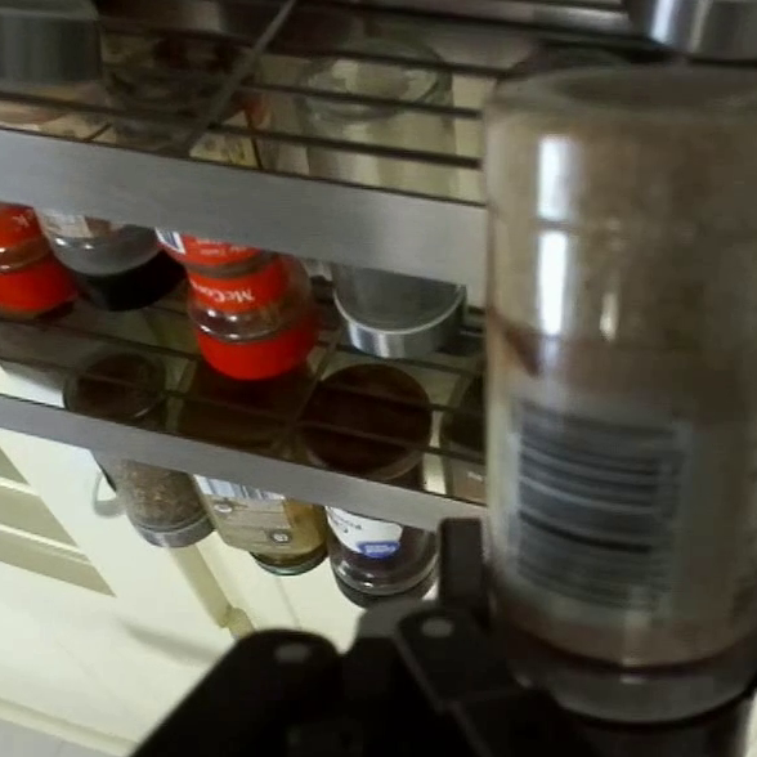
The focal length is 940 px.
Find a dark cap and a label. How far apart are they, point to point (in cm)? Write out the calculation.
Dark cap: pixel (682, 755), depth ≈ 13.4 cm
Label: pixel (591, 509), depth ≈ 12.2 cm
Gap across the image ≈ 3.9 cm
Depth gap = 13.4 − 12.2 = 1.2 cm
Total distance = √(gap across the image² + depth gap²) = √(3.9² + 1.2²) = 4.1 cm
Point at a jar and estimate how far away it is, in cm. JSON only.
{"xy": [657, 348], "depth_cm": 11.0}
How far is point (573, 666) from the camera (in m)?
0.132
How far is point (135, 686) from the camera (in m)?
1.053
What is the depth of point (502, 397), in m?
0.126
